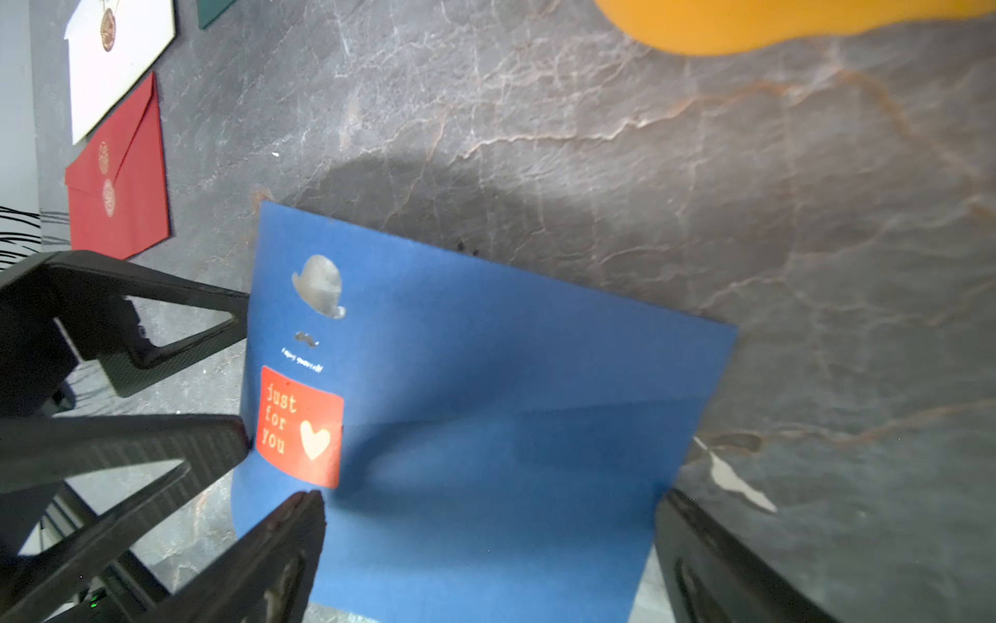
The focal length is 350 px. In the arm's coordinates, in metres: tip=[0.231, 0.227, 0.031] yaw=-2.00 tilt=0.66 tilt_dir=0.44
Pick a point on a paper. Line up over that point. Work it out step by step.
Paper: pixel (523, 390)
Spot straight below the gripper: (515, 482)
Offset right in the picture ~ 0.002 m
Offset up in the picture ~ 0.027 m
Picture right, in the arm's axes = (cos(yaw), sin(yaw)) = (cos(-2.00), sin(-2.00)) = (-0.416, -0.909)
Picture up, in the arm's axes = (-sin(yaw), cos(yaw)) = (0.909, -0.416)
Move = offset right * picture right + offset up * picture up = 0.002 * (-0.416, -0.909) + 0.027 * (0.909, -0.416) = (0.024, -0.013) m
New position = tip + move = (0.231, 0.227) + (0.024, -0.013) = (0.255, 0.214) m
Distance to move = sqrt(0.024**2 + (-0.013)**2) = 0.027 m
Lined up to begin with (within 0.02 m)? 0.027 >= 0.02, so no
